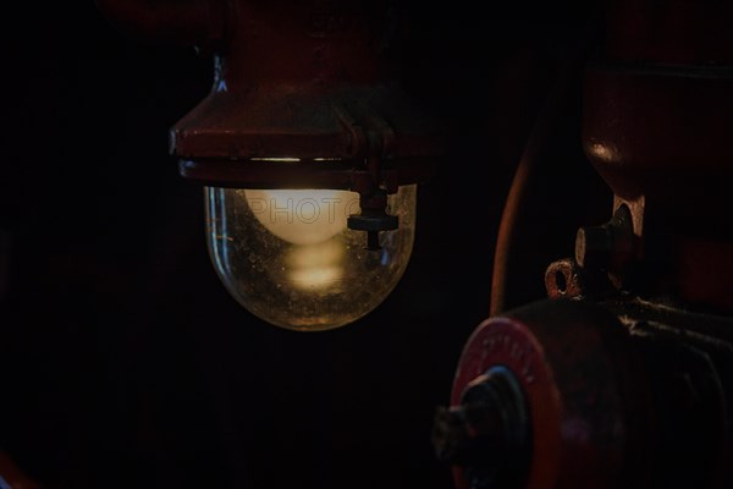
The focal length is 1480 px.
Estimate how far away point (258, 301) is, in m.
0.92
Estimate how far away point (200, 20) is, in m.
0.85
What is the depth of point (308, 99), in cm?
85.7
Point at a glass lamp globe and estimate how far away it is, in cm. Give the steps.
Position in the image: (306, 253)
Opposite edges: (208, 241), (406, 265)
Size in the image = sqrt((406 - 208)**2 + (265 - 241)**2) = 199 px
True size ~ 12.4 cm
Distance from the camera = focal length * true size / size in the image = 1480 * 12.4 / 199 = 92.2 cm
